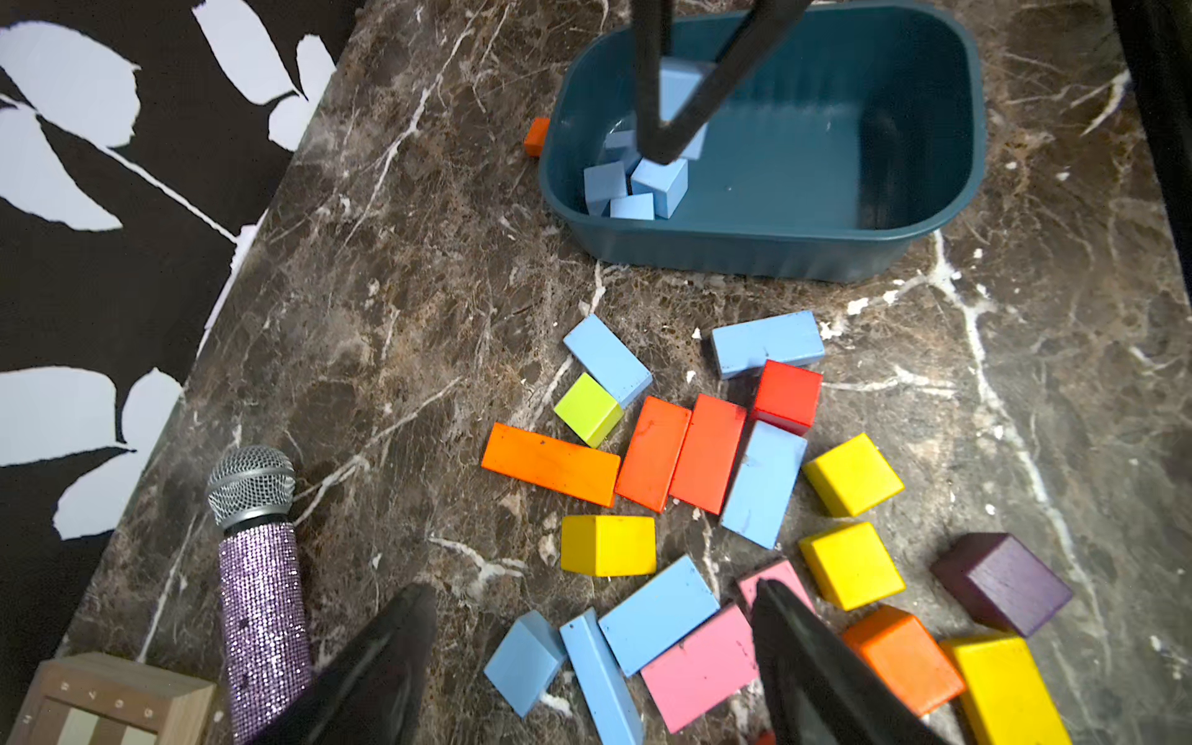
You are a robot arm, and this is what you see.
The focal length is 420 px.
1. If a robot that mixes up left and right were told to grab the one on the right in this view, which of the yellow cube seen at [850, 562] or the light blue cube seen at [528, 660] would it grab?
the light blue cube
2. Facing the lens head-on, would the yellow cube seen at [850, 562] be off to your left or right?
left
